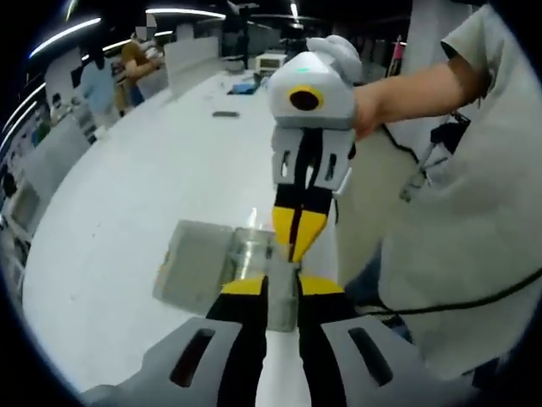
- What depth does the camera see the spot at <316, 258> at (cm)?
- About 33.0 cm
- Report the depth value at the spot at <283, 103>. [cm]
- About 13.3 cm
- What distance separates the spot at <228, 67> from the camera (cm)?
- About 133.0 cm
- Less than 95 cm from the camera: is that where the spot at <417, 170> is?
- No
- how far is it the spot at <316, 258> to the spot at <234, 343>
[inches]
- About 11.9 in
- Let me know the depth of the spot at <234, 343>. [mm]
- About 49 mm
